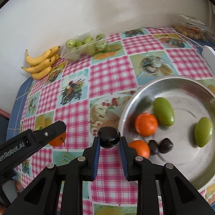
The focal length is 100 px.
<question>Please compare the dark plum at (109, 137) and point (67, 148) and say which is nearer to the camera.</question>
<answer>dark plum at (109, 137)</answer>
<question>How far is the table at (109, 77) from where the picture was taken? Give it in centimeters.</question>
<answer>26.7</answer>
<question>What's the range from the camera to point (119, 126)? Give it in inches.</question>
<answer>6.7</answer>
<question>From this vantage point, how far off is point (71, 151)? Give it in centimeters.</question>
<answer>21.7</answer>
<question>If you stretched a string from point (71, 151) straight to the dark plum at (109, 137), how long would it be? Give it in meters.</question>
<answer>0.151</answer>
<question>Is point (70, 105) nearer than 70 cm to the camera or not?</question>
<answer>Yes</answer>
